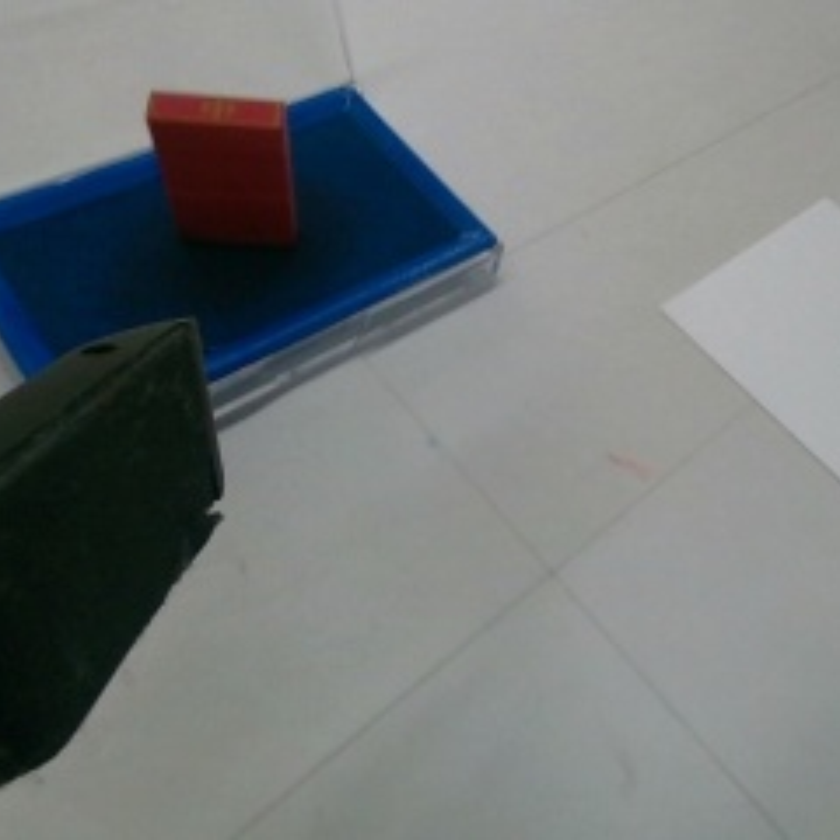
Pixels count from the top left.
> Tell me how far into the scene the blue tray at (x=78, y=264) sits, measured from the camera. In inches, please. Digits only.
8.2
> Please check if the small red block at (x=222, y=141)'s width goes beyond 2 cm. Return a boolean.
true
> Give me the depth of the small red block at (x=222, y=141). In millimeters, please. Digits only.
192
